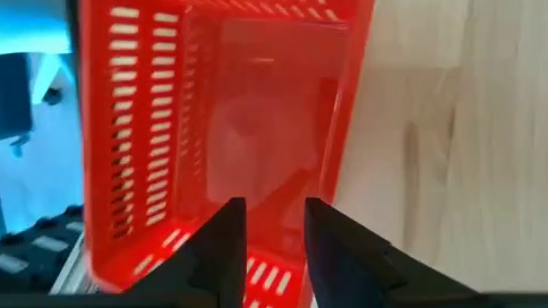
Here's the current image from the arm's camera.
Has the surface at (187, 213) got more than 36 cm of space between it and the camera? nope
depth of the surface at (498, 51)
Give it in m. 0.147 m
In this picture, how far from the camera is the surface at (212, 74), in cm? 18.9 cm
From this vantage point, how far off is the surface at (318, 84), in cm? 17.3 cm
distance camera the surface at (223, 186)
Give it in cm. 20.3 cm
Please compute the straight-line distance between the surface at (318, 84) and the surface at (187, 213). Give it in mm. 105 mm
